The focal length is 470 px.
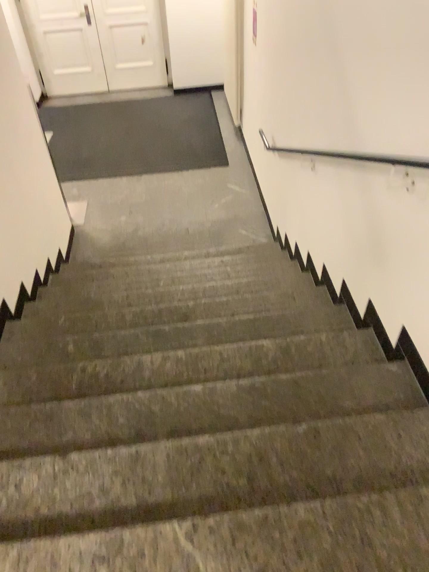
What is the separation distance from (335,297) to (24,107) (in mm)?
2465

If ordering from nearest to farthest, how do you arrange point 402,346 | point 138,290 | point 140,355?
point 402,346 < point 140,355 < point 138,290

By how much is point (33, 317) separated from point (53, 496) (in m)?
1.61

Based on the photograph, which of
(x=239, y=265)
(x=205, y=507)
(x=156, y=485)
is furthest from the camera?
(x=239, y=265)

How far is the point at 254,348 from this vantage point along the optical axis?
2.19 meters

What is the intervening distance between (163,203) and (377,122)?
329 centimetres

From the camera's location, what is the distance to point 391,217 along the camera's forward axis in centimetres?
187

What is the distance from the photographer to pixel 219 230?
14.7 ft

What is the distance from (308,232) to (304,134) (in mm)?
627

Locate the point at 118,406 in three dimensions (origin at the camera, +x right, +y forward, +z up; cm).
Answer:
(-37, 183, -49)

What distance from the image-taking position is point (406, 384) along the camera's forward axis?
1811 millimetres

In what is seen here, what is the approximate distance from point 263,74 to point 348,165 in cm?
211

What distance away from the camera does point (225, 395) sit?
5.73 ft

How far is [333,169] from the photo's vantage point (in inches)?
100

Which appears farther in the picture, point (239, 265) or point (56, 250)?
point (56, 250)

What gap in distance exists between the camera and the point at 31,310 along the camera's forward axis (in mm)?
2926

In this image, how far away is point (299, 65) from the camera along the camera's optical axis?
2.94 metres

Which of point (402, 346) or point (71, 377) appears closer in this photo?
point (402, 346)

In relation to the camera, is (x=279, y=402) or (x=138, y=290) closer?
(x=279, y=402)

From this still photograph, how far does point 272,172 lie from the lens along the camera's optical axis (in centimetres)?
398

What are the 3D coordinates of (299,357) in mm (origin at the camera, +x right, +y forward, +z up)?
(380, 2094, -343)

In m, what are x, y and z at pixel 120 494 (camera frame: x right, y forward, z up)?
(-0.27, 1.38, -0.62)

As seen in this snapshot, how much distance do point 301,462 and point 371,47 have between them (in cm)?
160
